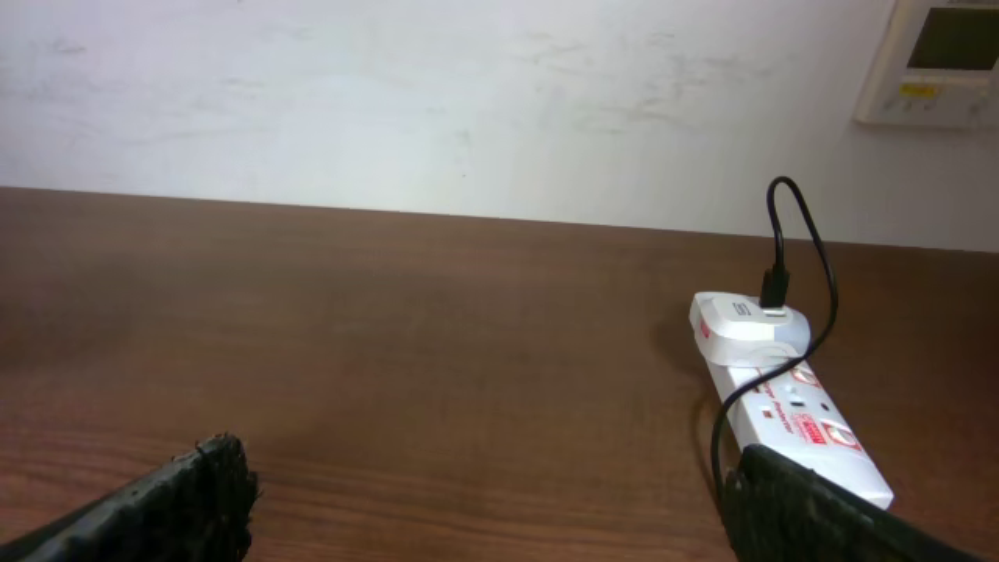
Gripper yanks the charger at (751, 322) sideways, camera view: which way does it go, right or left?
left
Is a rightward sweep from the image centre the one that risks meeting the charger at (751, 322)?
yes
